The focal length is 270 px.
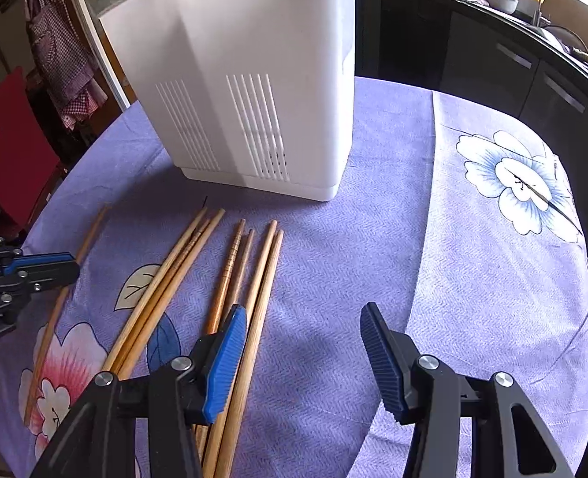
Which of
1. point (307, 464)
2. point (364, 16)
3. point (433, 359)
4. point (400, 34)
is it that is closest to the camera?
point (433, 359)

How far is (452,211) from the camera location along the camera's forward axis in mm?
169

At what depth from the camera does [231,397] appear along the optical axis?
0.122 m

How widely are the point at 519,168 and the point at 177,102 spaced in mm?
287

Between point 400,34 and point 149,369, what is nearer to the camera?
point 149,369

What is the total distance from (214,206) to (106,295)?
0.360 ft

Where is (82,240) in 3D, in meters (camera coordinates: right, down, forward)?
(-0.200, 0.000, 0.200)

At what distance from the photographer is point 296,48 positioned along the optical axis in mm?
92

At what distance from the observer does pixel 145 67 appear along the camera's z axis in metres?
0.117

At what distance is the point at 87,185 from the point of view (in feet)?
0.807

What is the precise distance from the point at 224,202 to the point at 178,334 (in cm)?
9.9

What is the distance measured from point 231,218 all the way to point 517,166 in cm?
26.2

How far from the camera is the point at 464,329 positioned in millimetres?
127

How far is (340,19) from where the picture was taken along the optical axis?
83 mm

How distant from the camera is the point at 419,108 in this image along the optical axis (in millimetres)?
240

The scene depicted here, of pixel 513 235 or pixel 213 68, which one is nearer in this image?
pixel 213 68

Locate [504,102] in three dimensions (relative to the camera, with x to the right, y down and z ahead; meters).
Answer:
(0.572, -0.380, 0.502)
